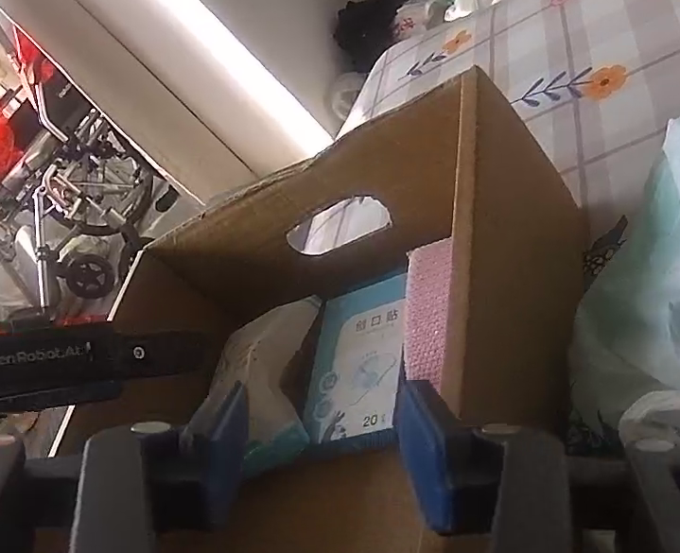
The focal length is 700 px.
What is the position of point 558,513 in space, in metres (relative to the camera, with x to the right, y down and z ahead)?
(0.024, 0.027, 0.073)

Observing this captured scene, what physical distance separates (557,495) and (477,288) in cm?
19.1

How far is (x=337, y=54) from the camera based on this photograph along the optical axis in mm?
1904

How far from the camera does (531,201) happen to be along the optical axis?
341mm

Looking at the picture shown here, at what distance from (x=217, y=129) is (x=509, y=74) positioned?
1413 mm

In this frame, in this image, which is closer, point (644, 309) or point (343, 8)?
point (644, 309)

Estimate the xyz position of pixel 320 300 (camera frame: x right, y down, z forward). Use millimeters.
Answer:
(-14, 17, 503)

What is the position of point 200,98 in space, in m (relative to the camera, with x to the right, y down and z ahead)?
(-0.372, -0.471, 1.823)

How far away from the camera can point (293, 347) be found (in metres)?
0.45

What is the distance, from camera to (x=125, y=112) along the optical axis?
5.703ft

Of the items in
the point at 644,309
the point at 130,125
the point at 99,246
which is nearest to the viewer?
the point at 644,309

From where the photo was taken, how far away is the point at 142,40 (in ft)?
5.59

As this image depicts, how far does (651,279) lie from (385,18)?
5.728 ft

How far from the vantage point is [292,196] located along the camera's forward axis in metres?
0.45

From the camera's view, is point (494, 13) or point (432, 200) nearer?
point (432, 200)

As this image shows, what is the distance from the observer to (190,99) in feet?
6.02

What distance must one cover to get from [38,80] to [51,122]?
0.13 meters

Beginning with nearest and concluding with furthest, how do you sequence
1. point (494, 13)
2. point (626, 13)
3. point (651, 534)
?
point (651, 534) < point (626, 13) < point (494, 13)

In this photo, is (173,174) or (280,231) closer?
(280,231)

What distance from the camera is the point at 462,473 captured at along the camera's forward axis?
9.5cm

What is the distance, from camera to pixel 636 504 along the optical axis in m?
0.08

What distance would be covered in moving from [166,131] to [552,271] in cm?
163.0

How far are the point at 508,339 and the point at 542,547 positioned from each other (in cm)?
20.8
